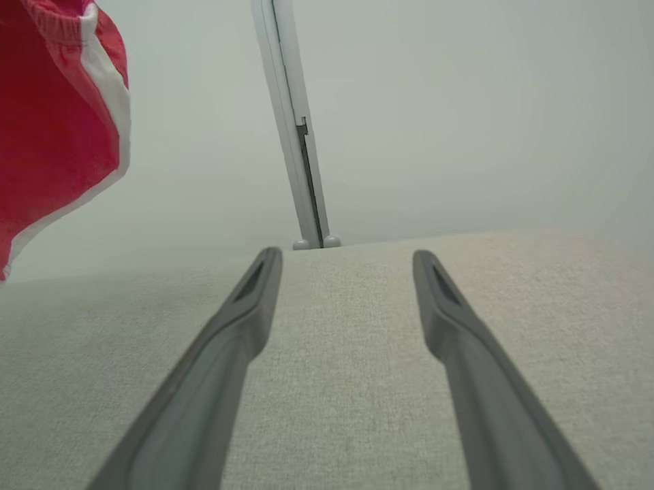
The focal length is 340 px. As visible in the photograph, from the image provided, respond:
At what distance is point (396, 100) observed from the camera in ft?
1.945

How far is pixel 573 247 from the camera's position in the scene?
352 mm

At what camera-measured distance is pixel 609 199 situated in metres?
0.621

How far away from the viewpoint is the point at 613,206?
62.8 centimetres

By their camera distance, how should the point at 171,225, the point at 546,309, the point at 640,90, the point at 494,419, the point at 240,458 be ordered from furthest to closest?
the point at 171,225 > the point at 640,90 > the point at 546,309 > the point at 240,458 > the point at 494,419

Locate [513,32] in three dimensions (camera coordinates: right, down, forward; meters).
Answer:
(0.310, -0.356, 0.515)

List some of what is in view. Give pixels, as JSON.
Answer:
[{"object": "garment", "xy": [6, 136]}]

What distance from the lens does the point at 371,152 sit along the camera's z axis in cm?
64.4

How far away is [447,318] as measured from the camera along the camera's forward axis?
7.6cm

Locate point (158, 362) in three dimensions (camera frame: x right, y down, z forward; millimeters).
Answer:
(-141, 99, 287)

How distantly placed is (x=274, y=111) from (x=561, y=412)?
61.4cm

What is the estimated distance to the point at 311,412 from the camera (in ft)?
0.727

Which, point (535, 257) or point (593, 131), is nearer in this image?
point (535, 257)

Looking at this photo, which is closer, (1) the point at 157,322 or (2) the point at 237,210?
(1) the point at 157,322

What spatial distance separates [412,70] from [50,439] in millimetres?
651

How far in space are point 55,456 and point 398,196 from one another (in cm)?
61.3

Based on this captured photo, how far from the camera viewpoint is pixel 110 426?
23.9cm

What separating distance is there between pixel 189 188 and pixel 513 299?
2.148 feet
